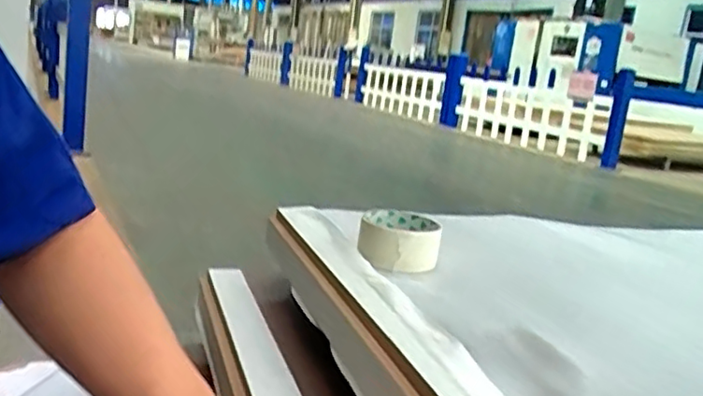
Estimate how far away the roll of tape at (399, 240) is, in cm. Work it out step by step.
Edges: (357, 240), (441, 240)
True size ~ 8.3 cm
Apparent size = 441 - 357 = 84 px
Focal length ~ 630 px
Depth = focal length * true size / apparent size = 630 * 8.3 / 84 = 62.2 cm
